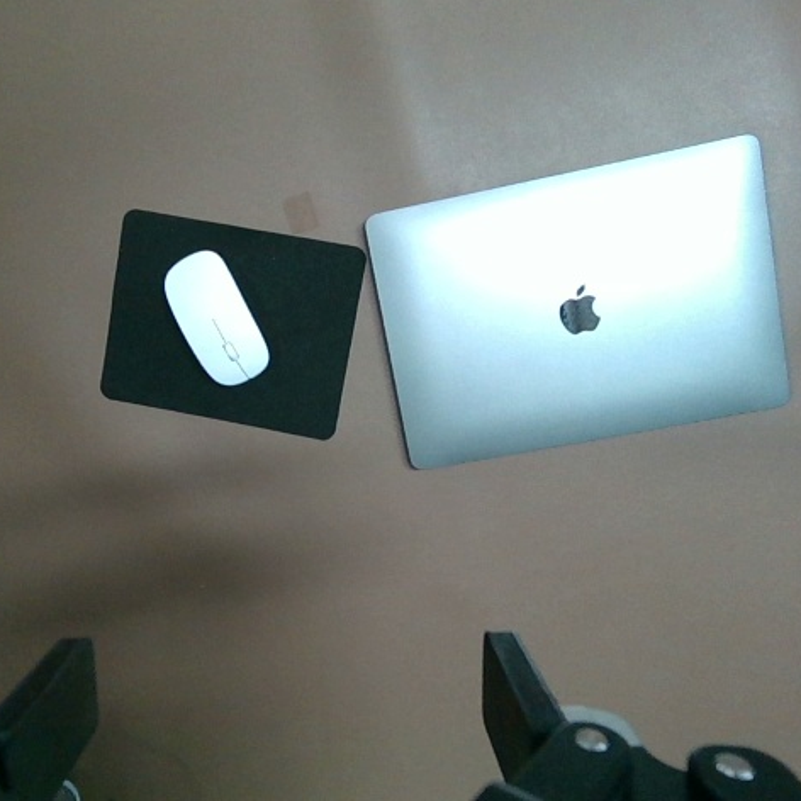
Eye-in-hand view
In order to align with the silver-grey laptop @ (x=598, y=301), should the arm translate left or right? The silver-grey laptop @ (x=598, y=301)? right.
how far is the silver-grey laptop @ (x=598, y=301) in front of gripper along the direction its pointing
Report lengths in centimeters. The silver-grey laptop @ (x=598, y=301) is 36.2 centimeters ahead.
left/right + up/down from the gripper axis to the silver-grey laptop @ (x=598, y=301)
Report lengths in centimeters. Move 21.7 centimeters to the right and 10.9 centimeters up.
